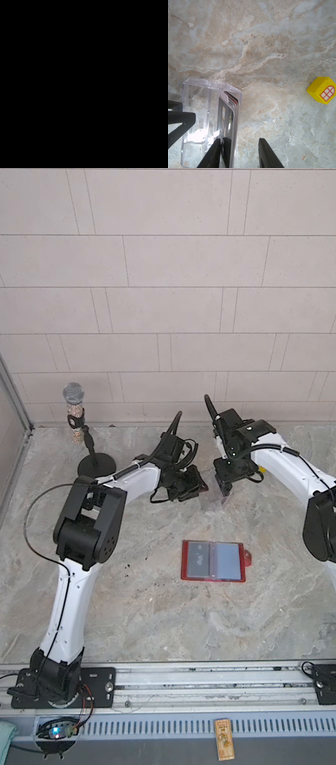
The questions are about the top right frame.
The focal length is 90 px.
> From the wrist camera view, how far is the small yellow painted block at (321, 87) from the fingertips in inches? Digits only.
5.7
